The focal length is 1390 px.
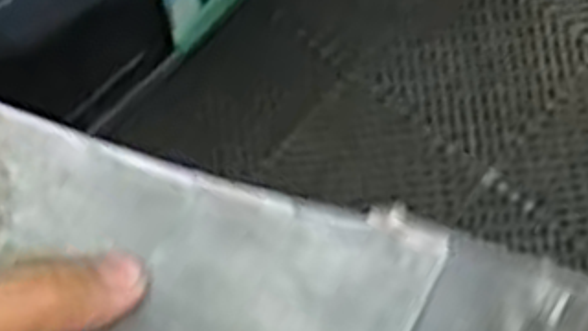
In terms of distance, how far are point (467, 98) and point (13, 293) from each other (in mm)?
1280

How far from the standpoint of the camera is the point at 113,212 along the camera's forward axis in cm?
40.4

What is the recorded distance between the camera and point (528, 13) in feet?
5.322

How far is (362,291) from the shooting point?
38.9 cm

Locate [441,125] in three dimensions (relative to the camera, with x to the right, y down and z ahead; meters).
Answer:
(0.170, -0.045, 1.596)

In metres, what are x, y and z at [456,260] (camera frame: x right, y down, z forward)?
(0.045, 0.026, 0.385)

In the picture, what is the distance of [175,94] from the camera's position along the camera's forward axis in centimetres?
154.5

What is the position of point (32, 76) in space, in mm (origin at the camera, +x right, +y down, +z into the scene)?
(-216, -73, 1160)

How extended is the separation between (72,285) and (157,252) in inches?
1.33

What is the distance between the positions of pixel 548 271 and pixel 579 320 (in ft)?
0.052

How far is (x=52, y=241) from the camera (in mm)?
402

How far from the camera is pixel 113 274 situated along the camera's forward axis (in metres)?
0.388

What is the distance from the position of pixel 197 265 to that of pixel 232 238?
0.013m

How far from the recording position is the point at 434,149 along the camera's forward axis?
62.22 inches

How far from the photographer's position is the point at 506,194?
1567mm

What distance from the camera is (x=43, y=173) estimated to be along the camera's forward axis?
403mm
